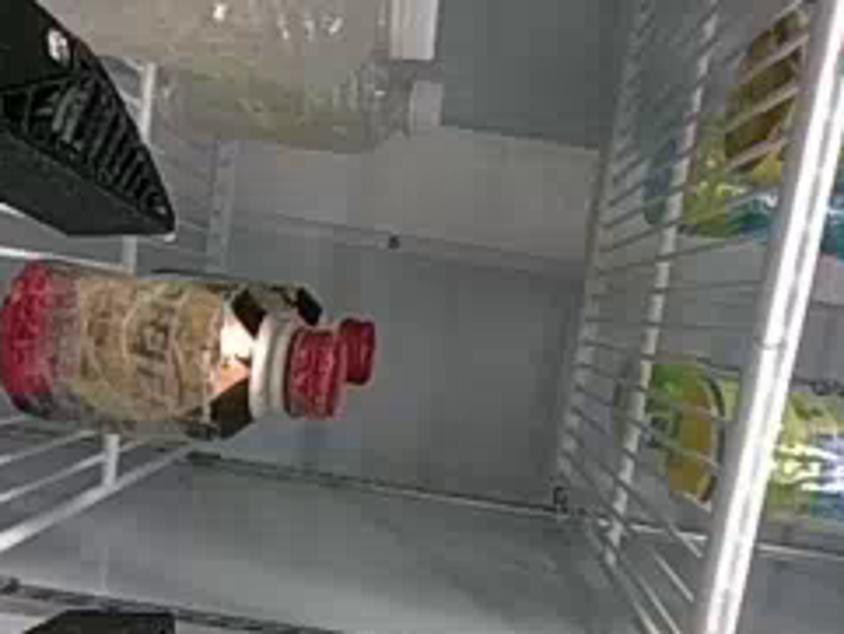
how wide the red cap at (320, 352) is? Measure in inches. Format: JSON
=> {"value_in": 0.9}
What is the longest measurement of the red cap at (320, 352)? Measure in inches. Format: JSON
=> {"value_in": 1.4}
